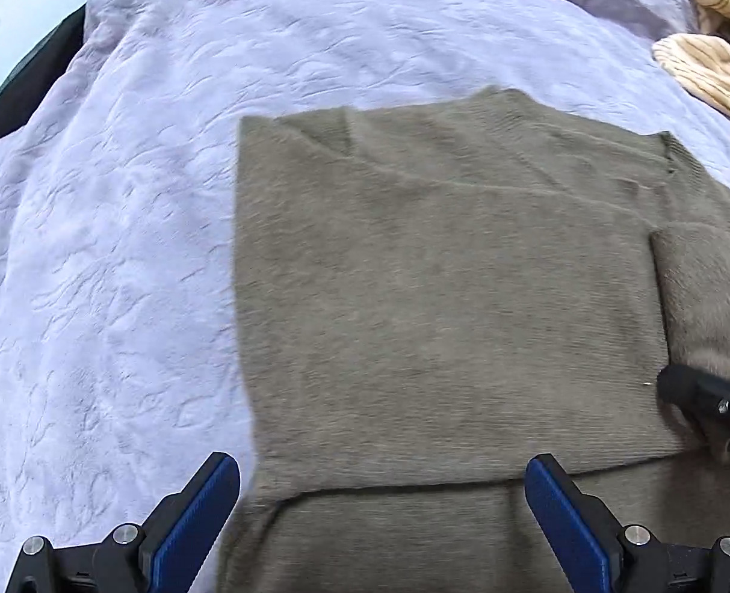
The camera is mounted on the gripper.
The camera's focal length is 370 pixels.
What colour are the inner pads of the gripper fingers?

The inner pads are blue.

Give me the range from the camera to the lavender bedspread at (77, 303). Report lengths in centimetres.

14.9

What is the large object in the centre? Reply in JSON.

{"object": "folded knitted garment"}

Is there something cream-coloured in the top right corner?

Yes, a cream-coloured fabric item.

what is distance of pixel (546, 432) to the camera
Report lengths in centimetres.

11.3

